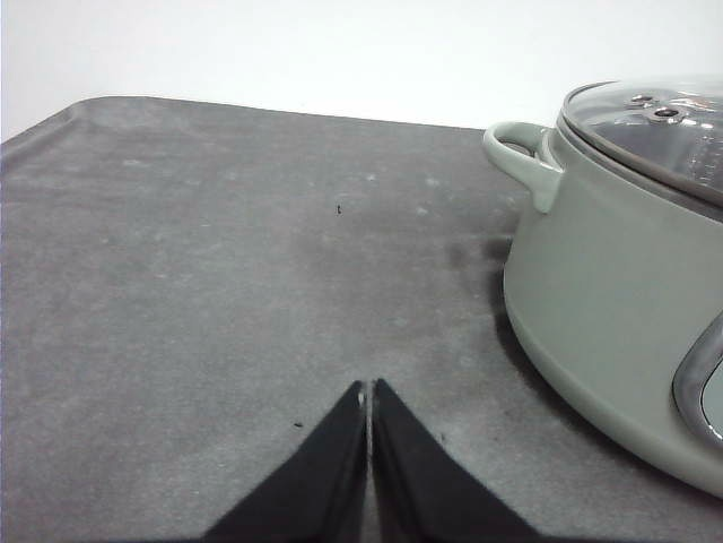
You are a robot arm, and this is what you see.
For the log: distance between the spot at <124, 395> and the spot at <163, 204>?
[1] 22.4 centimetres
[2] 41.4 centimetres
1
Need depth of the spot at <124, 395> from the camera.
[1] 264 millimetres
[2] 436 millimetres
1
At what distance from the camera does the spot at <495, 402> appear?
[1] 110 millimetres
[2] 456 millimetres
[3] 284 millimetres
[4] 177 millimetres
3
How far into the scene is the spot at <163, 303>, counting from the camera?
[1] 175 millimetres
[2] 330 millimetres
2
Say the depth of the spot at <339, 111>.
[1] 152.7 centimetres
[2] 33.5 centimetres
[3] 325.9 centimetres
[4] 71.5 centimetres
4
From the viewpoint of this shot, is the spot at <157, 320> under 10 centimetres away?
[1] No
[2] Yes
1
